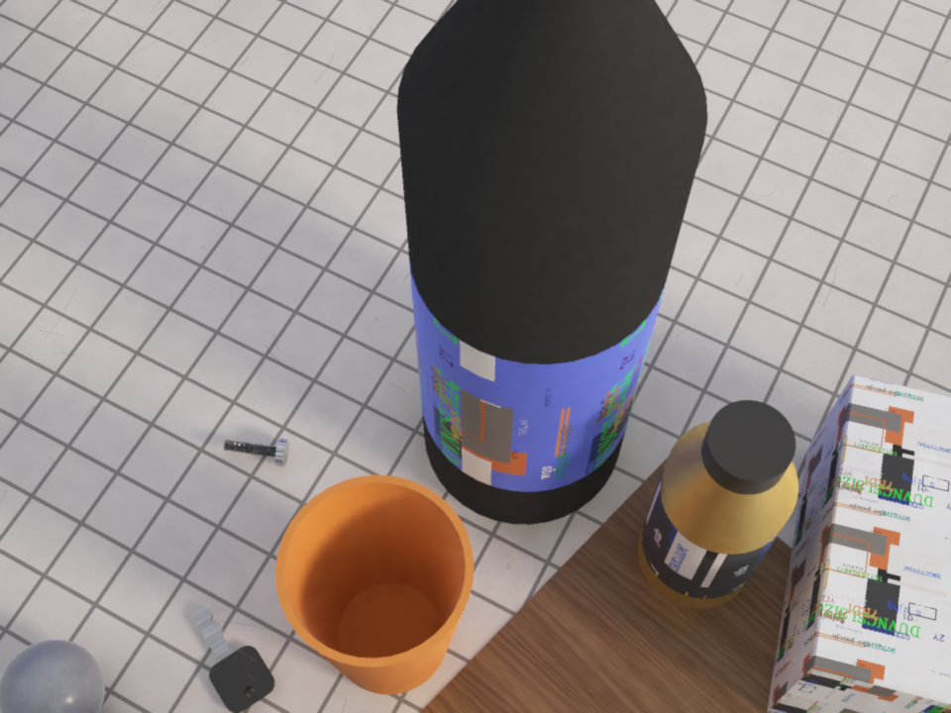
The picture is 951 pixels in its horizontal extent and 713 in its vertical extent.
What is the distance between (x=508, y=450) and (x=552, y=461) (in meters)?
0.020

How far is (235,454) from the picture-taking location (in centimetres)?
56.1

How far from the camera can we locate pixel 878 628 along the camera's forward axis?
44.9cm

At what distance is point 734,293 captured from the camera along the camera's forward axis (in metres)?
0.598

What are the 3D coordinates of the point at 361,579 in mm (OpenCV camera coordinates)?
(-47, 92, 520)

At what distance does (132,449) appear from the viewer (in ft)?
1.843

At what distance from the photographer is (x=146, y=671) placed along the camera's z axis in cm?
51.7

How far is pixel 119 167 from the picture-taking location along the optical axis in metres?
0.630

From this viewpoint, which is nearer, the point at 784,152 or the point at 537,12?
the point at 537,12

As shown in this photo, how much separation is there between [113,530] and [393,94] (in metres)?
0.261

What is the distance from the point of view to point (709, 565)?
478 millimetres

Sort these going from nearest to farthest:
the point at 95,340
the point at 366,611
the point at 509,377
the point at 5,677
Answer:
the point at 509,377 → the point at 5,677 → the point at 366,611 → the point at 95,340

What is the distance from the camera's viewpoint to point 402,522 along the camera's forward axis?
0.480 m

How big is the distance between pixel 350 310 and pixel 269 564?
0.127 meters

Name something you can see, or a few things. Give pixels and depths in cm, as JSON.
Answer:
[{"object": "cup", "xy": [376, 579], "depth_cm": 52.6}, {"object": "bolt", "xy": [262, 450], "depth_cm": 55.3}]

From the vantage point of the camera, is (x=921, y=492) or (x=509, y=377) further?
(x=921, y=492)

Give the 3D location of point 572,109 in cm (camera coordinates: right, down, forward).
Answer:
(2.4, -6.2, 31.8)

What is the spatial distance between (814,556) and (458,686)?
0.497 feet
